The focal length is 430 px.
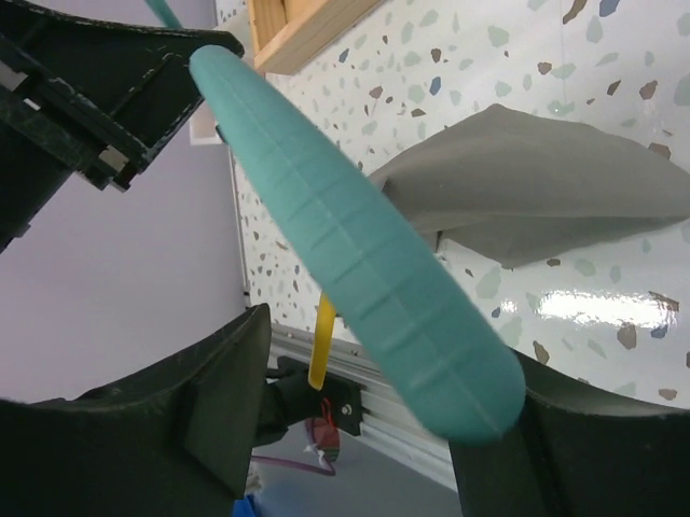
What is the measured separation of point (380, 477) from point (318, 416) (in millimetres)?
120

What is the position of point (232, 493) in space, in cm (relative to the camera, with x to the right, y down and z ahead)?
(-2.9, 5.4, 9.9)

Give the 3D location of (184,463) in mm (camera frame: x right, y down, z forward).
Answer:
(-29, 34, 72)

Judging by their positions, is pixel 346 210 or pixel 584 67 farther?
pixel 584 67

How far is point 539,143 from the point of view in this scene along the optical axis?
11.99 inches

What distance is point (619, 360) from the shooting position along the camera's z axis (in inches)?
11.41

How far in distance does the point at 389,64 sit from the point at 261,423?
0.428 m

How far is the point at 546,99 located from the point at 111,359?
729mm

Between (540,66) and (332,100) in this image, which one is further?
(332,100)

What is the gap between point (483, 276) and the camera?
1.210 feet

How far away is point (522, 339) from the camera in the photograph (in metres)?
0.347

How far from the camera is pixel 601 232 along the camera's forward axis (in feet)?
0.945

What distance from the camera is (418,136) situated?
1.326 feet

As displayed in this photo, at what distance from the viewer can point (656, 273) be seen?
0.266 metres

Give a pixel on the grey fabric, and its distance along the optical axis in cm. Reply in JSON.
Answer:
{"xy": [539, 194], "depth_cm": 30.9}

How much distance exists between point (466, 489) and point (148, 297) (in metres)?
0.745

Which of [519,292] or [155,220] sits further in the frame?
[155,220]

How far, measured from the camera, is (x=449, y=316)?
2.22 inches
